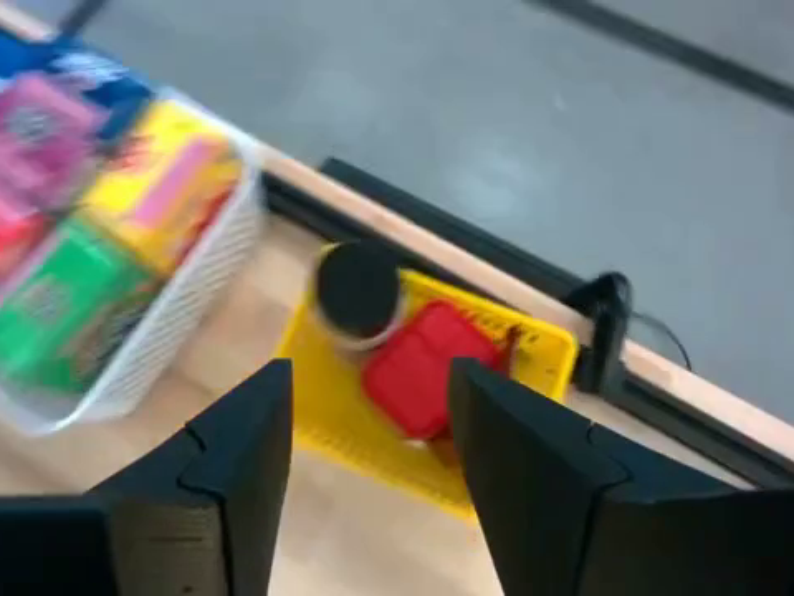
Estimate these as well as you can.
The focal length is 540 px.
Question: Determine if the end effector, advanced 230 mm along its pointing direction, would still be short of the dark jar. Reply YES or NO.
Answer: NO

Question: Determine if the end effector, advanced 100 mm along its pointing direction, would still be short of the yellow bin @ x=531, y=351. Reply YES or NO.
Answer: YES

Question: Determine if the end effector, advanced 58 mm along its pointing direction, would still be short of the red can. Reply YES or NO.
Answer: YES

Question: With a tolerance of 30 mm, is the gripper pointed at the red can? Reply YES or NO.
Answer: NO

Question: Is it a move to the right to line the TCP up with the yellow bin? Reply YES or NO.
Answer: YES

